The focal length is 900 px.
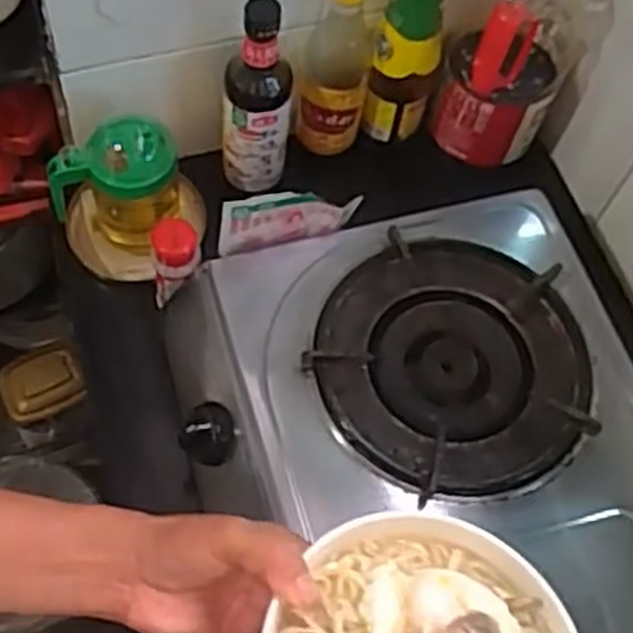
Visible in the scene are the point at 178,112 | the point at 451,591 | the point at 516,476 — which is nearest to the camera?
the point at 451,591

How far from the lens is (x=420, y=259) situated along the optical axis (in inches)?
32.89

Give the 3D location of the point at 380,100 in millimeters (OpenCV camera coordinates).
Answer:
(62, -219, 918)

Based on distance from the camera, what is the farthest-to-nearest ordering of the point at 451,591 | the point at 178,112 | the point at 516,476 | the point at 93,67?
the point at 178,112 → the point at 93,67 → the point at 516,476 → the point at 451,591

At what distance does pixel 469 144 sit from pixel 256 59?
11.03 inches

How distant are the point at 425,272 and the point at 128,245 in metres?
0.315

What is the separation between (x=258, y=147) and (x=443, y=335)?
0.259 metres

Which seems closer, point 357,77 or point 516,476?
point 516,476

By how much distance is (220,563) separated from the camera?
18.06 inches

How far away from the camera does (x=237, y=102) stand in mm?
832

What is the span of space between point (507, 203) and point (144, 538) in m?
0.532

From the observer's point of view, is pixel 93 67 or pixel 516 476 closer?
pixel 516 476

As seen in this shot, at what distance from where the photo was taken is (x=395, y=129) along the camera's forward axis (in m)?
0.963

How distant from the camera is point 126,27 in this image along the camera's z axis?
840mm

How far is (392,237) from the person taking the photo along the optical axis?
2.740 ft

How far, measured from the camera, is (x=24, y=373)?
4.606 feet

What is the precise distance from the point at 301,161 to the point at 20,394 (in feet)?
2.047

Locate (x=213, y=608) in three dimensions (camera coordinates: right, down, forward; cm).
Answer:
(-5.7, 15.9, 49.5)

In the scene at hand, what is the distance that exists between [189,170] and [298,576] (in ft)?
2.221

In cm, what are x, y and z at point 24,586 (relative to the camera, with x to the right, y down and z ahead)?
(-15.3, 14.1, 46.3)

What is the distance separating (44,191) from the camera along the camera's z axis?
0.997 metres

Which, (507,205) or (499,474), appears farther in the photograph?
(507,205)

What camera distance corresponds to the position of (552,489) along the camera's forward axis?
748 mm
